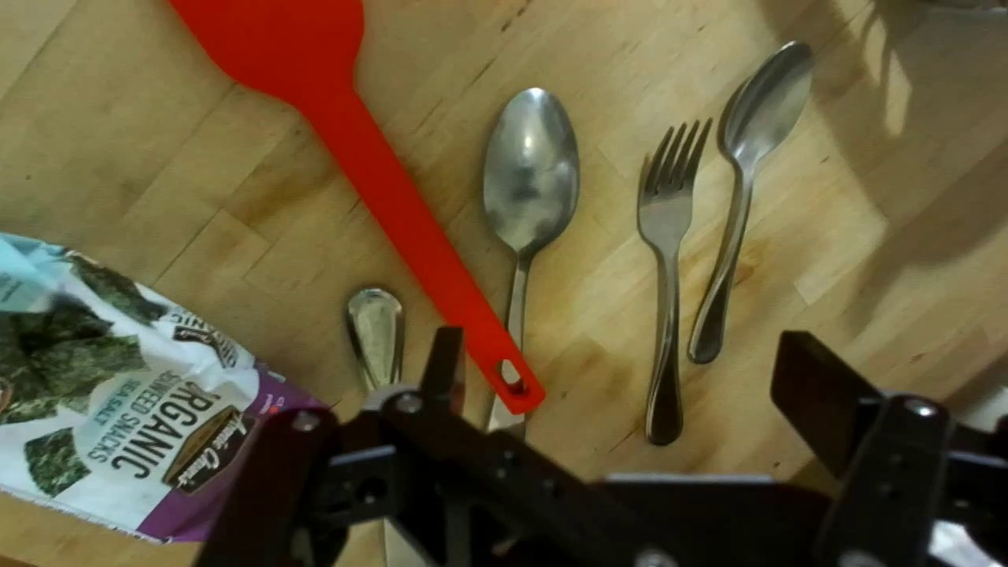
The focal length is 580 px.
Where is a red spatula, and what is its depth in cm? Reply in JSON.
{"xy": [281, 44], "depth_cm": 19.6}
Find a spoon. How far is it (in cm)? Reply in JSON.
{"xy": [530, 166], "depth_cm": 23.0}
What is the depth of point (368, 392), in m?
0.275
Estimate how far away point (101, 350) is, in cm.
19.2
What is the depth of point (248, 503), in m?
0.087
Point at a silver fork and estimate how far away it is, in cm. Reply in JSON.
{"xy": [663, 199], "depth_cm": 26.5}
